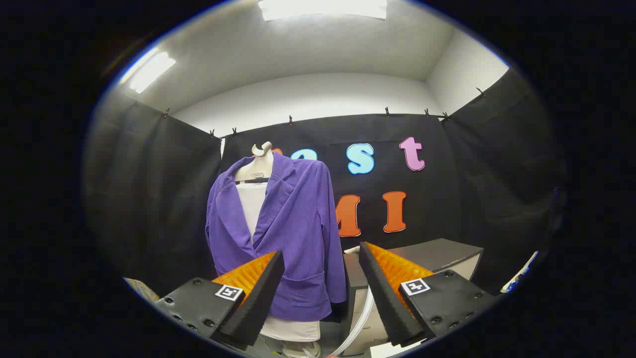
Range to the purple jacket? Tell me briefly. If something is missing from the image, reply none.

Depth: 41.2 centimetres.

